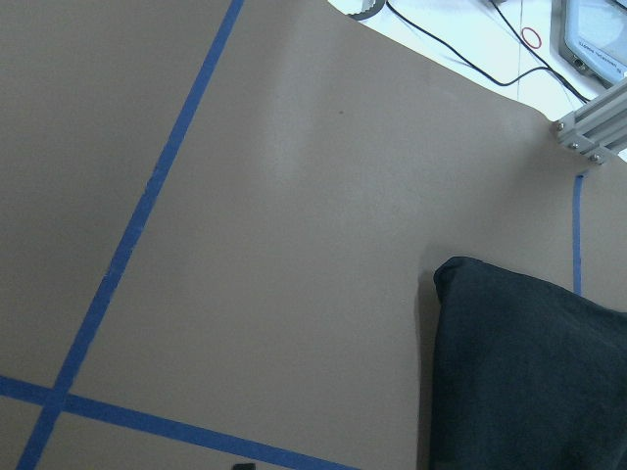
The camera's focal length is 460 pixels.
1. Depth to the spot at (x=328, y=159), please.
15.4 in
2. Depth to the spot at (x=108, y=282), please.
11.6 in
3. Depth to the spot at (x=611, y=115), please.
18.0 in
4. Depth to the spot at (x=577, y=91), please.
29.2 in
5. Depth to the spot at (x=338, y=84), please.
16.6 in
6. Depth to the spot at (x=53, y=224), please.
11.6 in
